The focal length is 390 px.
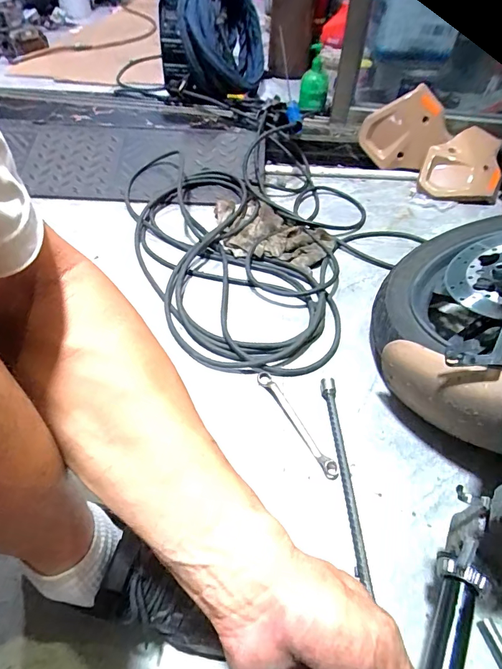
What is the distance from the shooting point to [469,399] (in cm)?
44.1

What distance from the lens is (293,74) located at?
1316 mm

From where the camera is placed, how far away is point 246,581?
22.4 cm

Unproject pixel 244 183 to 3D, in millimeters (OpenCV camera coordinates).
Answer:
(-16, -367, 947)

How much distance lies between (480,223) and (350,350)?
0.324 m

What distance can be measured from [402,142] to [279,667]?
3.725 feet

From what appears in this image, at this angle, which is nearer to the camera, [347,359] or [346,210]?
[347,359]

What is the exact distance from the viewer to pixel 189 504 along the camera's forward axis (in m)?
0.234

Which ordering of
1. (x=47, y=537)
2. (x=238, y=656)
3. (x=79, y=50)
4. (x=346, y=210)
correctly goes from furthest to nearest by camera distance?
1. (x=79, y=50)
2. (x=346, y=210)
3. (x=47, y=537)
4. (x=238, y=656)

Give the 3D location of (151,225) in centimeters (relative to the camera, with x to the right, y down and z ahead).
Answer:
(-22.1, -24.3, 86.6)

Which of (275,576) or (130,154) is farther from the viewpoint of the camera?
(130,154)

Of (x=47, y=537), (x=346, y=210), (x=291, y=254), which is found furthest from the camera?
(x=346, y=210)

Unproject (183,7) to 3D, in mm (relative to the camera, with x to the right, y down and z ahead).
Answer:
(-179, -866, 1033)

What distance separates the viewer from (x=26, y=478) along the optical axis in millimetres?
208

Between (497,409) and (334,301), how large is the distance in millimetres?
360

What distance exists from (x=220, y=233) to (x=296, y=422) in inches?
17.91

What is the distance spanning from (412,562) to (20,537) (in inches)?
16.29

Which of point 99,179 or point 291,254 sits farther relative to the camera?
point 99,179

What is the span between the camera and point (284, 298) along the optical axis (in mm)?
720

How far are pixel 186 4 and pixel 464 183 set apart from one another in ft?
2.834

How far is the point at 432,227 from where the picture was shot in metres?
0.951

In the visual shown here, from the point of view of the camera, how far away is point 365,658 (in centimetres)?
20.9

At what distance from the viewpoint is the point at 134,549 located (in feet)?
1.122
